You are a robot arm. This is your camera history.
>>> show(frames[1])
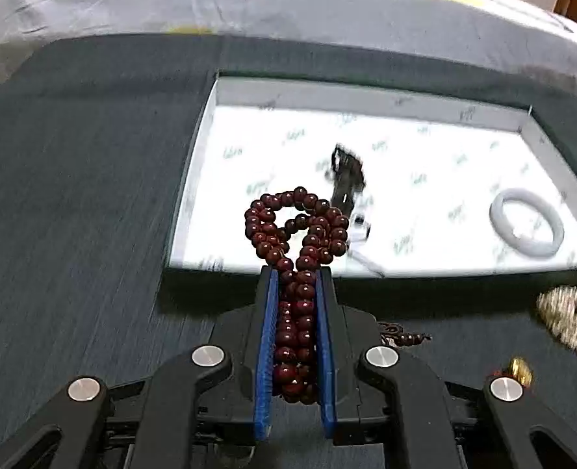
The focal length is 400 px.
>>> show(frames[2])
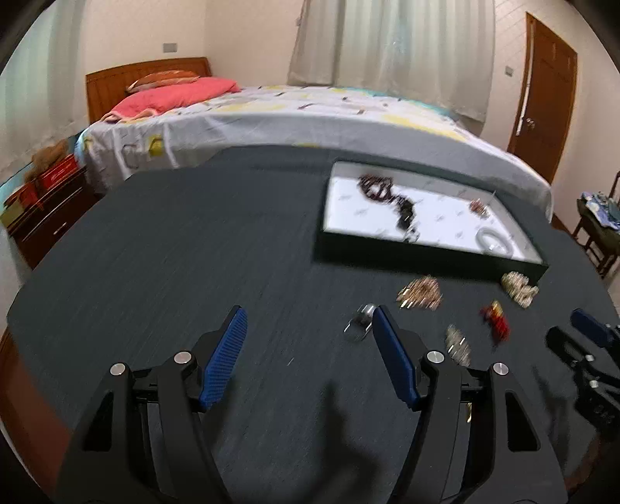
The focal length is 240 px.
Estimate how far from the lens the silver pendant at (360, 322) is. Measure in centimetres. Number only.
19.1
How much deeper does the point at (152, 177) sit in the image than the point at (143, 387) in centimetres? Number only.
33.9
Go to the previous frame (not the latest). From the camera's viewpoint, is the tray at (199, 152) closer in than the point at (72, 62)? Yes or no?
yes
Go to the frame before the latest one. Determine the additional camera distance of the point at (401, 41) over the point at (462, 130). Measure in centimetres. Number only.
14.5
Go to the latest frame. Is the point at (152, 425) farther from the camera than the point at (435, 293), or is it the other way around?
point at (435, 293)
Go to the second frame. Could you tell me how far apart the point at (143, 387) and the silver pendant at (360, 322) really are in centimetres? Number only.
16.7
